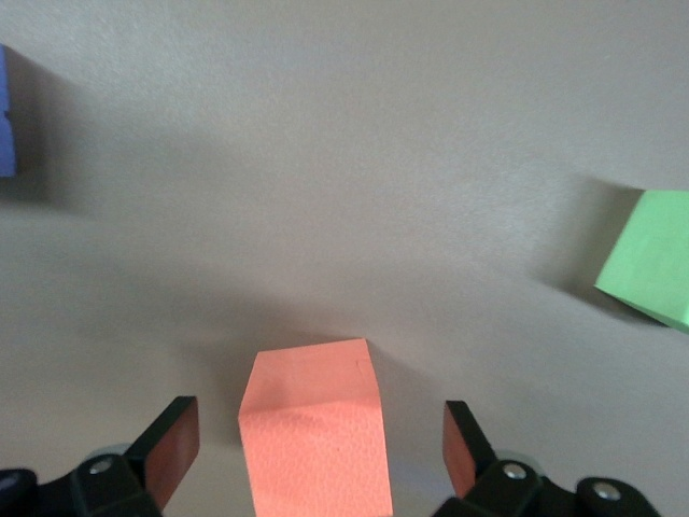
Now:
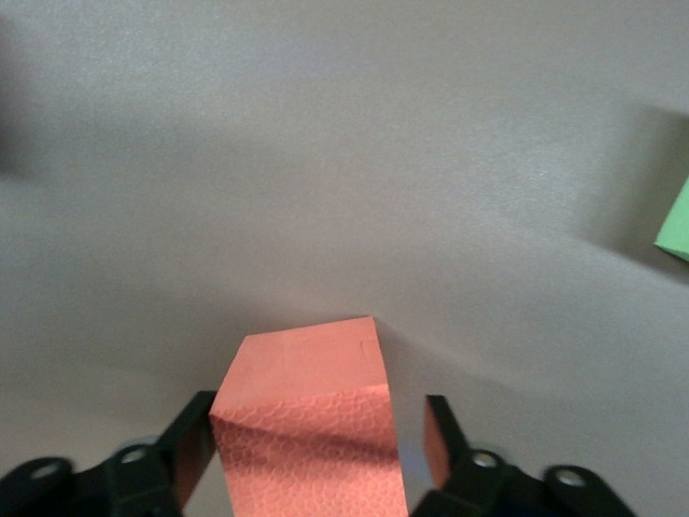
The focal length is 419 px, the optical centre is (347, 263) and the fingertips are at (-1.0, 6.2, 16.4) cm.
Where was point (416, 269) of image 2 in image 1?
[402, 300]
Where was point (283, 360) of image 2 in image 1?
[293, 373]
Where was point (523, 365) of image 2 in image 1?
[488, 382]
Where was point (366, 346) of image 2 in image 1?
[361, 364]
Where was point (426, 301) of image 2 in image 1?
[410, 326]
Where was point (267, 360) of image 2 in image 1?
[279, 373]
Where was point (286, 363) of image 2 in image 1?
[295, 376]
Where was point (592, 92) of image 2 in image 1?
[548, 164]
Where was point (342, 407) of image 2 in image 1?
[344, 414]
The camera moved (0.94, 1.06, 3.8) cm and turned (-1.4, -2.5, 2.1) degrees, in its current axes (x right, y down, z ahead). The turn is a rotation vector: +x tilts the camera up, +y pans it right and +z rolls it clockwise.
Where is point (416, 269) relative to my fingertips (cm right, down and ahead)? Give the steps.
Match in image 1: (402, 300)
Lens distortion: small
Corrected for the turn = (402, 300) rotated by (1.4, 2.5, -2.1) degrees = (422, 288)
Parallax in y = 288 - 269 = 19 px
Pixels from centre = 288 - 263 = 25 px
Depth = (focal length × move down - pixels from centre × move ahead) / parallax = (419 × 1.06 - 25 × 3.8) / 19 = (444.14 - 95) / 19 = 349.14 / 19 = 18.4 cm
Right of the camera = (x - centre x) × depth / focal length = (416 - 347) × 18.4 / 419 = 3.0 cm
Down from the camera = (y - centre y) × depth / focal length = (269 - 263) × 18.4 / 419 = 0.3 cm
Offset = (right, down, depth) - fingertips = (3.0, 0.3, 18.4) - (-1.0, 6.2, 16.4) = (4.0, -5.9, 2.0) cm
Would closing now pinch that exact spot? no
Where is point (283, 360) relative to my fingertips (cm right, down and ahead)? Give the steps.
Match in image 1: (293, 373)
Lens distortion: small
Corrected for the turn = (293, 373) rotated by (1.4, 2.5, -2.1) degrees = (316, 363)
Parallax in x = 316 - 283 = 33 px
Pixels from centre = 316 - 347 = -31 px
Depth = (focal length × move right - pixels from centre × move ahead) / parallax = (419 × 0.94 - (-31) × 3.8) / 33 = (393.86 - (-117.8)) / 33 = 511.66 / 33 = 15.5 cm
Right of the camera = (x - centre x) × depth / focal length = (283 - 347) × 15.5 / 419 = -2.4 cm
Down from the camera = (y - centre y) × depth / focal length = (360 - 263) × 15.5 / 419 = 3.6 cm
Offset = (right, down, depth) - fingertips = (-2.4, 3.6, 15.5) - (-1.0, 6.2, 16.4) = (-1.4, -2.6, -0.9) cm
Would closing now pinch that exact spot? no
